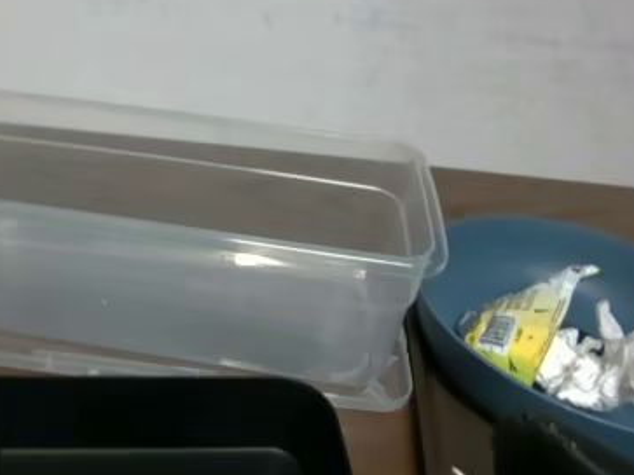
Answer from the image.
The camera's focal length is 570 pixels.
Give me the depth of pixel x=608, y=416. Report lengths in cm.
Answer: 34.1 cm.
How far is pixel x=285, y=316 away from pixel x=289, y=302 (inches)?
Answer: 0.5 in.
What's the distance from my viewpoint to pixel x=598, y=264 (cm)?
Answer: 43.5 cm.
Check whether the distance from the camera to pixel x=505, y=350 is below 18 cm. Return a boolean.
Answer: False
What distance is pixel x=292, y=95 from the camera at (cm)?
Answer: 59.2 cm.
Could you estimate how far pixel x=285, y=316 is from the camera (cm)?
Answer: 29.6 cm.
